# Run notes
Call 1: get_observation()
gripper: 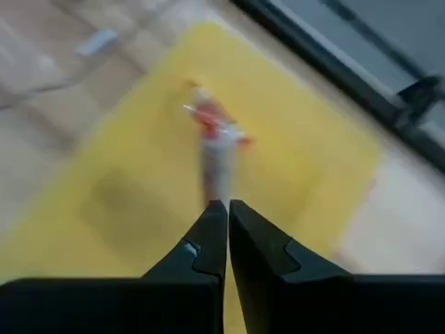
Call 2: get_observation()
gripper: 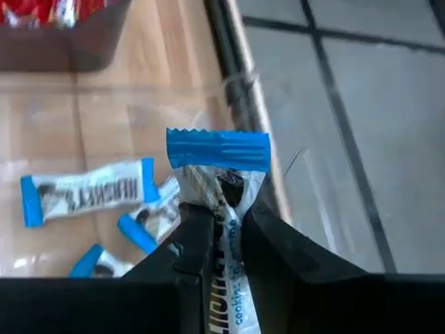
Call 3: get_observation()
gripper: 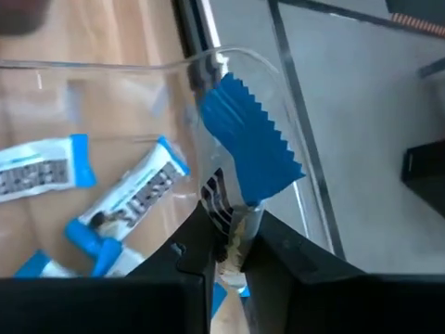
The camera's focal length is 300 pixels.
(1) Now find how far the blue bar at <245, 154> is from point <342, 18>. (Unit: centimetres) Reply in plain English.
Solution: The distance is about 220.9 centimeters.
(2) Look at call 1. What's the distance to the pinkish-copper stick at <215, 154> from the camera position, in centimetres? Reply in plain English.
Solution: Estimated at 28.5 centimeters.
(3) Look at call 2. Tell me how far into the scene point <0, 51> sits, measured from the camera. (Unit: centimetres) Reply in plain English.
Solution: Looks like 19.6 centimeters.
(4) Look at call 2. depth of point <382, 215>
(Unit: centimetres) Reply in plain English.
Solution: Somewhere near 144.5 centimeters.
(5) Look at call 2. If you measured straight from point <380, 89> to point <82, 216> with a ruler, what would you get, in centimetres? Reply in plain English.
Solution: It comes to 188.1 centimeters.
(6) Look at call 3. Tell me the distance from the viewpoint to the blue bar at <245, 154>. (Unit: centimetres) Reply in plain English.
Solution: Maybe 7.4 centimeters.
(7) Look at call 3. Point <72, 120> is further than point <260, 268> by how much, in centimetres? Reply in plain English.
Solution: Close to 11.7 centimeters.
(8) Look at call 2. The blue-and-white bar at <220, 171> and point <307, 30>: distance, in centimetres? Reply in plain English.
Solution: roughly 178.8 centimeters
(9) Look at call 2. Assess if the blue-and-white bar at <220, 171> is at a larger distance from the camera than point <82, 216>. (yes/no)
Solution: No
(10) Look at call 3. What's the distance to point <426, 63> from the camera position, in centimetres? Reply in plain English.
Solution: Estimated at 242.6 centimeters.
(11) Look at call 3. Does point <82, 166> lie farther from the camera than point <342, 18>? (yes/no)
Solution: No
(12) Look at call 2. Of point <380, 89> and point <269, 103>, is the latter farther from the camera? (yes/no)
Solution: No
